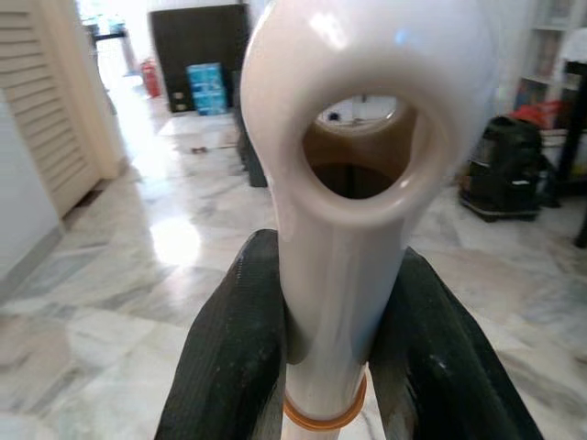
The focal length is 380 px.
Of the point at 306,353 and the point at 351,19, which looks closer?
the point at 351,19

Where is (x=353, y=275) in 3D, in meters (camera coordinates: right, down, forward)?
(0.009, 0.009, 0.060)

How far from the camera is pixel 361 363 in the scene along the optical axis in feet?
0.27

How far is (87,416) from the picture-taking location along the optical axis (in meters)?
0.92

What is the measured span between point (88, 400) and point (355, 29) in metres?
1.17

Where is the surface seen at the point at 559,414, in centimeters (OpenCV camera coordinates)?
(60.8, 45.8, 86.0)

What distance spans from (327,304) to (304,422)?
51mm

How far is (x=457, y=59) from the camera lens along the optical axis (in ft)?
0.19

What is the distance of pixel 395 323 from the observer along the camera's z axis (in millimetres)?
70

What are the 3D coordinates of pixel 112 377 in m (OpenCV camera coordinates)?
(-0.497, 0.438, 1.013)

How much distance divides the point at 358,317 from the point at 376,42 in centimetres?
4.6

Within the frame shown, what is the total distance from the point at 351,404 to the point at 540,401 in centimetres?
104.7

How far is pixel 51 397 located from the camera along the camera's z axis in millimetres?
975

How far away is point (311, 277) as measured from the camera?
2.43 inches

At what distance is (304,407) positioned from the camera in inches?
3.69

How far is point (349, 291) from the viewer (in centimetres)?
6.2

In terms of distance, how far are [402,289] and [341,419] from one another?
49 millimetres

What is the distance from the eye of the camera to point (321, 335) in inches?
2.77
